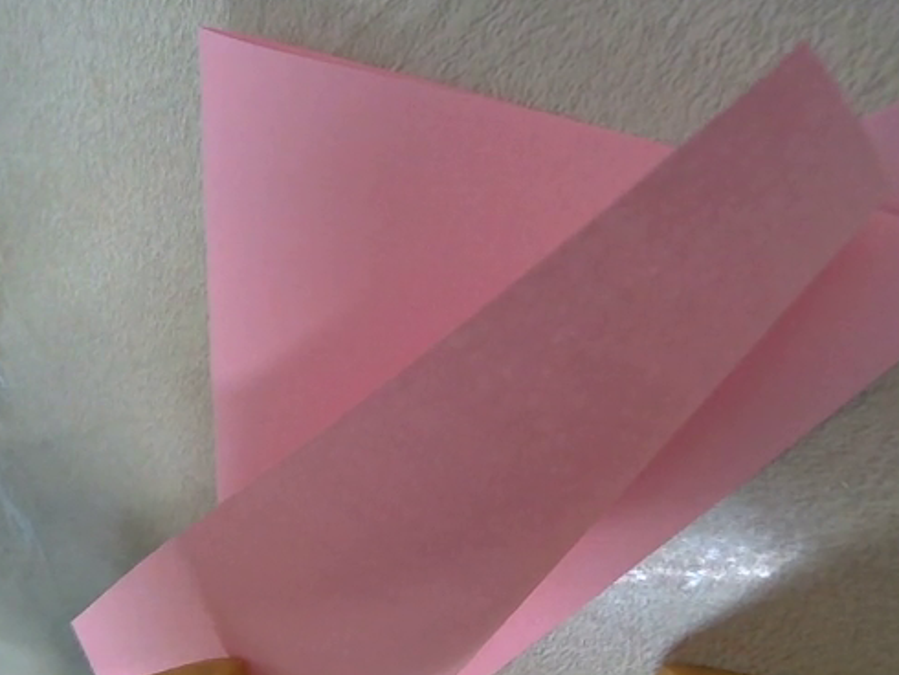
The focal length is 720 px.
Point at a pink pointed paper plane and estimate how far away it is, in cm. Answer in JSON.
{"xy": [516, 334], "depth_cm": 7.2}
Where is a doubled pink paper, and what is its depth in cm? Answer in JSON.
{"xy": [373, 558], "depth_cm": 8.6}
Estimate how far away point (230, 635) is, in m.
0.09
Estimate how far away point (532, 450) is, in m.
0.08
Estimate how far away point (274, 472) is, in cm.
8.6
